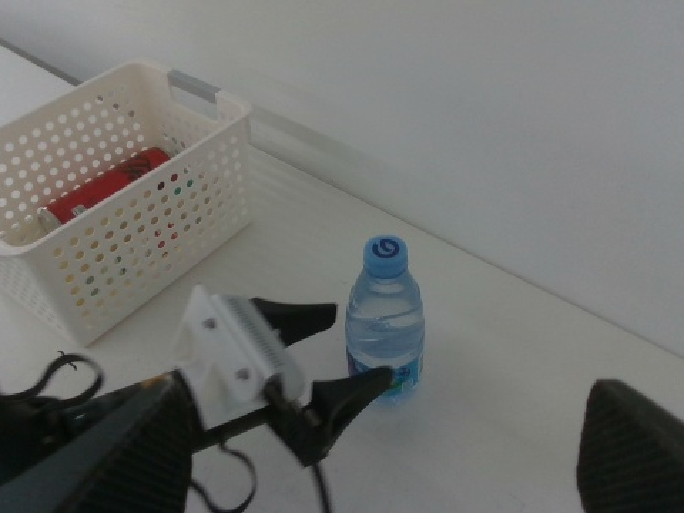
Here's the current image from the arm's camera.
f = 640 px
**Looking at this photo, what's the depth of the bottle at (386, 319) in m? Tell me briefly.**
Along the camera's viewing axis, the bottle at (386, 319) is 0.469 m out.

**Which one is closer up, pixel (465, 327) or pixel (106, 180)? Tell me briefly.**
Of pixel (106, 180) and pixel (465, 327), the one nearer the lens is pixel (465, 327).

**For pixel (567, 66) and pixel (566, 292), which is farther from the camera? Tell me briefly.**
Between pixel (567, 66) and pixel (566, 292), the greater distance from the camera belongs to pixel (566, 292).

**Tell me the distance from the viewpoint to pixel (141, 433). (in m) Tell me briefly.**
The z-distance from the camera to pixel (141, 433) is 0.097 m.

